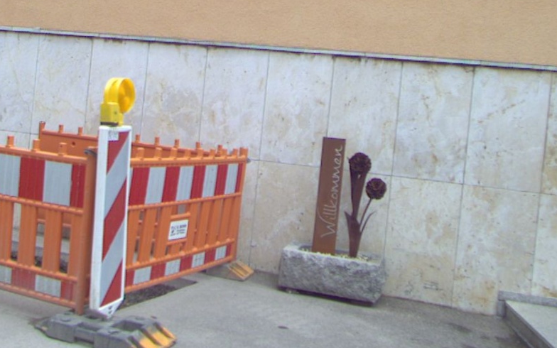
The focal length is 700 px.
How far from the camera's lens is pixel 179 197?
5200 millimetres

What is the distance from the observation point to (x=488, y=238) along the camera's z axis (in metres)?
6.14

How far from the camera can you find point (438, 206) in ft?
20.4

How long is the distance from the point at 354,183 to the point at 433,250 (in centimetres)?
88

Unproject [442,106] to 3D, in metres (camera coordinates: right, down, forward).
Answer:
(1.42, -0.57, 6.17)

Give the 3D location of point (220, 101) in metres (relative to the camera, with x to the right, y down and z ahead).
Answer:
(-0.56, -0.66, 6.60)

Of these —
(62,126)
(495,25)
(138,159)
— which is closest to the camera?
(495,25)

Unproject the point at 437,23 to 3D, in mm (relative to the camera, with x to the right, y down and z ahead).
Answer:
(1378, -1264, 6102)

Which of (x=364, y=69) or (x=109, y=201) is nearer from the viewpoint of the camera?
(x=109, y=201)

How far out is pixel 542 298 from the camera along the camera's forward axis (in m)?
6.02

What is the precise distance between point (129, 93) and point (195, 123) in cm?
75

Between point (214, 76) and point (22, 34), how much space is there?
2.13 metres

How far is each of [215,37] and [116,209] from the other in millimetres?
2845

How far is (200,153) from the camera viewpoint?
20.8 ft

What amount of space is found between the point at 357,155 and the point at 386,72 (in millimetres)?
764

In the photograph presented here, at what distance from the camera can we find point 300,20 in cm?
636

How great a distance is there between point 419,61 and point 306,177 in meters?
1.41

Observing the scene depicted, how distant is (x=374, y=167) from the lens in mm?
6215

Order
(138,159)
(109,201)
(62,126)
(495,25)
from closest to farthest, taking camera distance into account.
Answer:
(109,201) → (495,25) → (138,159) → (62,126)

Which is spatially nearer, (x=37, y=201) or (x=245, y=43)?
(x=37, y=201)

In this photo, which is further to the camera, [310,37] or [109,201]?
[310,37]

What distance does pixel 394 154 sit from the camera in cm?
627

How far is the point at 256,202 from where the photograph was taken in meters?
6.53
